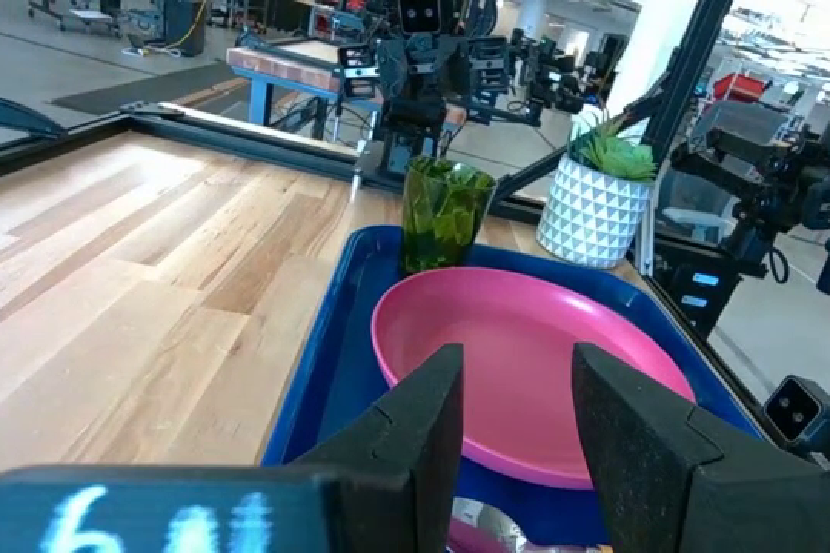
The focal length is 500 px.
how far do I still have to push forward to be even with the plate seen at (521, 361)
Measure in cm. 27.6 cm
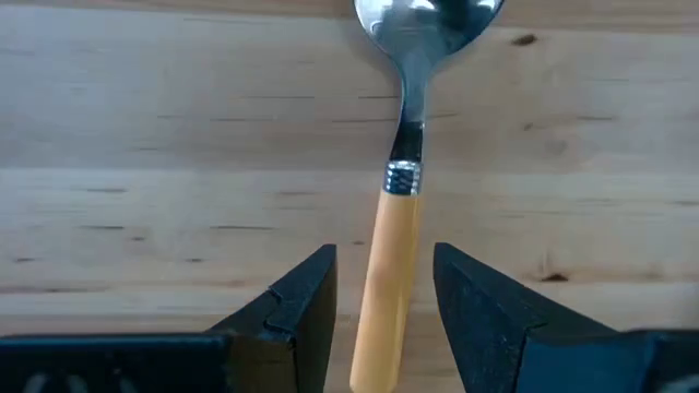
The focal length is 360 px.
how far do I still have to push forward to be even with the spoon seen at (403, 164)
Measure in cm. 1.0 cm
